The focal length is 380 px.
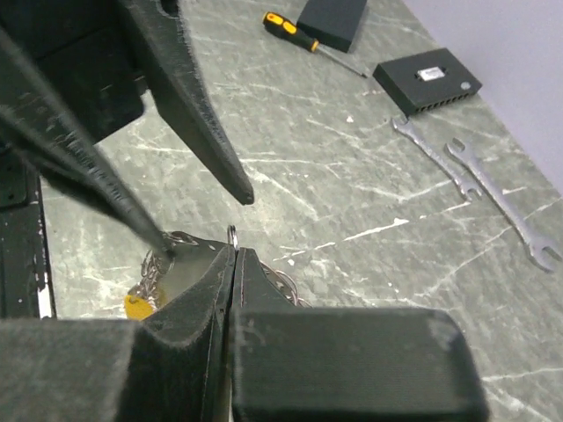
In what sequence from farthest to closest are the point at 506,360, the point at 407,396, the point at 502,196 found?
the point at 502,196
the point at 506,360
the point at 407,396

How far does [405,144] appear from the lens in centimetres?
58.9

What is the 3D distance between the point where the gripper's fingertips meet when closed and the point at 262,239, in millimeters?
308

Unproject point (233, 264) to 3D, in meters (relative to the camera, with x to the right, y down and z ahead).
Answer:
(-0.016, 0.017, 0.121)

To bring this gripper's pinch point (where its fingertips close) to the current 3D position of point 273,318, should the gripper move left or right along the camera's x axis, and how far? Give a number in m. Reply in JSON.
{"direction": "right", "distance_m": 0.016}

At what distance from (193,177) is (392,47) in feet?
1.53

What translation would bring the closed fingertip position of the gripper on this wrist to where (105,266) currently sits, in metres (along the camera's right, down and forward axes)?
(-0.174, 0.042, 0.249)

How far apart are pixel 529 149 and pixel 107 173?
0.69 m

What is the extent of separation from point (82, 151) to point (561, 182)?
69.0 cm

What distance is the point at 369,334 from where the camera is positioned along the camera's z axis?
0.03 meters

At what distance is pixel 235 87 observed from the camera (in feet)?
1.88

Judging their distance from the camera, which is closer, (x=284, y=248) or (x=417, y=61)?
(x=284, y=248)

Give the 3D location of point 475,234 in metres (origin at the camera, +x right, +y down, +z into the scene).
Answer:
(0.260, 0.031, 0.532)

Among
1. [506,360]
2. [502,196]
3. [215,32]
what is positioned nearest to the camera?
[506,360]

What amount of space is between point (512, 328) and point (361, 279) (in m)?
0.19

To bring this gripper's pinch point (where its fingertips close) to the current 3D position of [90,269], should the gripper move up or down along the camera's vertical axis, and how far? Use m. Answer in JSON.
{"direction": "down", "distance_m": 0.044}

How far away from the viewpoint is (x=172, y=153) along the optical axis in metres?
0.49

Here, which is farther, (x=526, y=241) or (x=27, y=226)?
(x=526, y=241)

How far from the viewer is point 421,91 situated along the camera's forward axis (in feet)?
2.04

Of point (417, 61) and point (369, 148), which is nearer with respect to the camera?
point (369, 148)

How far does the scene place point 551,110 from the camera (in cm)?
59.9

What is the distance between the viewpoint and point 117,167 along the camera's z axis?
46.0cm

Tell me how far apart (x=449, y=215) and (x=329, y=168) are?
0.18m

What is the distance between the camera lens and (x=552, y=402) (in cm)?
44.0

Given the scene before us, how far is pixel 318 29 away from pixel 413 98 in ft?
0.65

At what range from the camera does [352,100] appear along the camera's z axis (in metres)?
0.61

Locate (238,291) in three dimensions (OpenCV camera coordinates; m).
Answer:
(-0.011, 0.021, 0.097)
